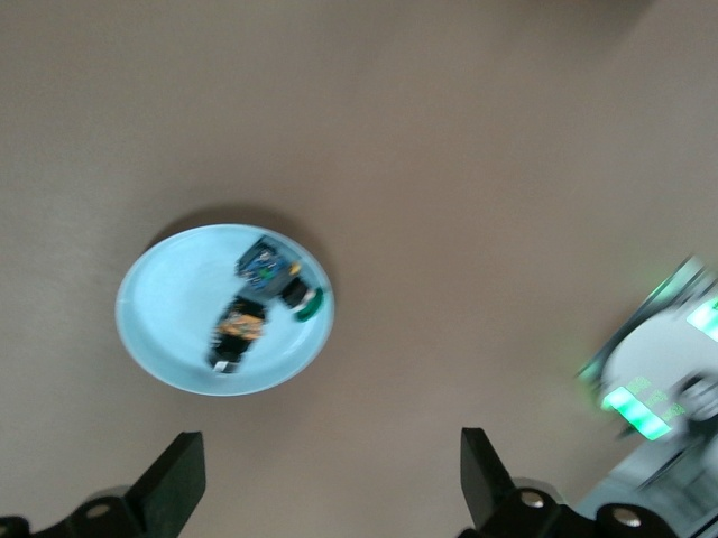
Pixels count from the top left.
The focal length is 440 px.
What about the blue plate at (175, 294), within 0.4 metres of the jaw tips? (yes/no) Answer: yes
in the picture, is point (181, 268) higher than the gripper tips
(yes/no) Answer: yes
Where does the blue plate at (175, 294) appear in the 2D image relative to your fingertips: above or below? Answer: above
